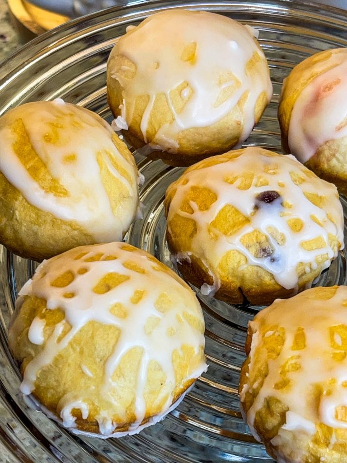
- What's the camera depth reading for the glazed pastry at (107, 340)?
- 287 millimetres
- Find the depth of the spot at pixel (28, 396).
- 295 millimetres
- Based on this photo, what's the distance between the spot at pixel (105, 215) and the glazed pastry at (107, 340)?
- 60 millimetres
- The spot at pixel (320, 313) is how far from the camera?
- 293 millimetres
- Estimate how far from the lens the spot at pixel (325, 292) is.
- 306 millimetres
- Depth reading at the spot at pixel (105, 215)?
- 326 millimetres
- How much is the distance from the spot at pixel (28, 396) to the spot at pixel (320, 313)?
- 111 millimetres
